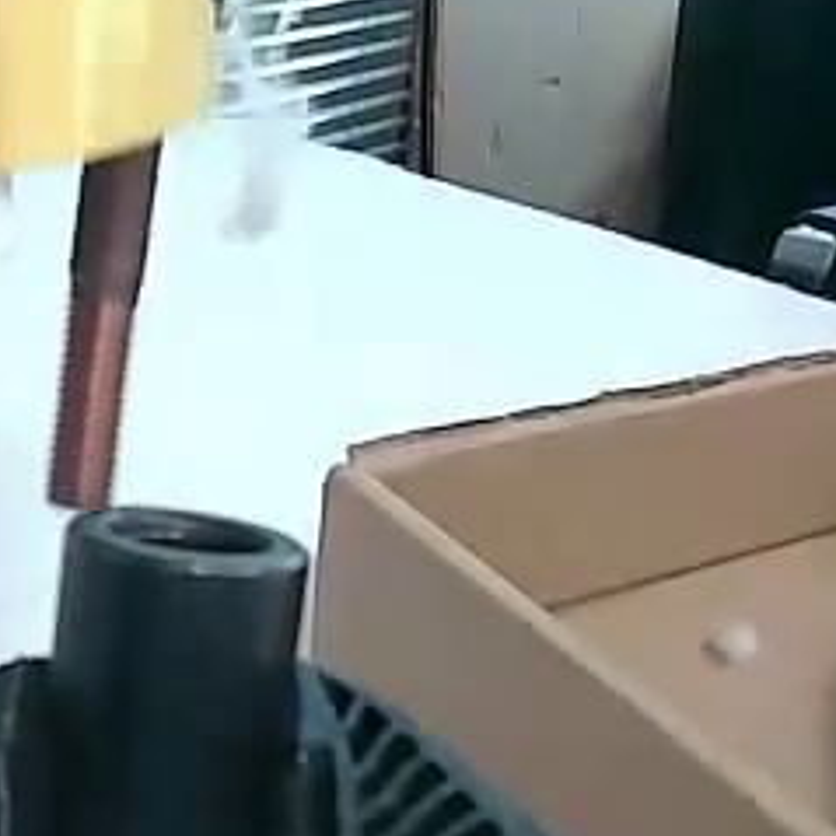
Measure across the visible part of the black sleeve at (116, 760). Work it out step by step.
Actual span ~ 2.2 cm
Opposite edges: (13, 747), (291, 784)
Apparent span = sqrt((291 - 13)**2 + (784 - 747)**2) = 280 px
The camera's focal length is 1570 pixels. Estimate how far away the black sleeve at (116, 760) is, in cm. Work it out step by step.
Depth = focal length * actual span / apparent span = 1570 * 2.2 / 280 = 12.3 cm
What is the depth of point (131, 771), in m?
0.121
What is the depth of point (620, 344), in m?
0.431
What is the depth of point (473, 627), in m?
0.216
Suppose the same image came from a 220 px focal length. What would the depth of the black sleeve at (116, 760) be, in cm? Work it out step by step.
Depth = focal length * actual span / apparent span = 220 * 2.2 / 280 = 1.7 cm
